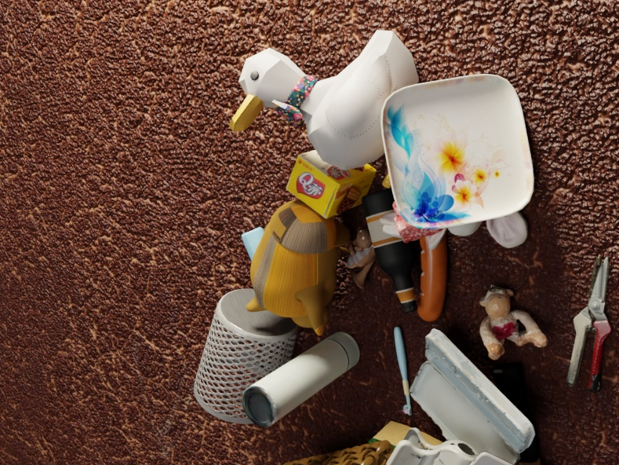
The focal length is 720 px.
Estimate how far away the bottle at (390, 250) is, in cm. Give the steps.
Opposite edges: (362, 198), (416, 303)
Real size parallel to the image plane ≈ 17.3 cm
Apparent size = √((416 - 362)² + (303 - 198)²) = 118 px
Distance = focal length × real size / apparent size = 720 × 17.3 / 118 = 105.6 cm
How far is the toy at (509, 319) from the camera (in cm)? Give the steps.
Opposite edges: (495, 285), (495, 360)
Real size parallel to the image plane ≈ 10.4 cm
Apparent size = 360 - 285 = 75 px
Distance = focal length × real size / apparent size = 720 × 10.4 / 75 = 99.8 cm
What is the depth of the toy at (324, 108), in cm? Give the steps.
Opposite edges: (238, 82), (417, 82)
Real size parallel to the image plane ≈ 24.6 cm
Apparent size = 417 - 238 = 179 px
Distance = focal length × real size / apparent size = 720 × 24.6 / 179 = 98.9 cm
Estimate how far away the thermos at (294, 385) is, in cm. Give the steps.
Opposite edges: (247, 416), (354, 339)
Real size parallel to the image plane ≈ 20.9 cm
Apparent size = √((354 - 247)² + (416 - 339)²) = 132 px
Distance = focal length × real size / apparent size = 720 × 20.9 / 132 = 114.0 cm
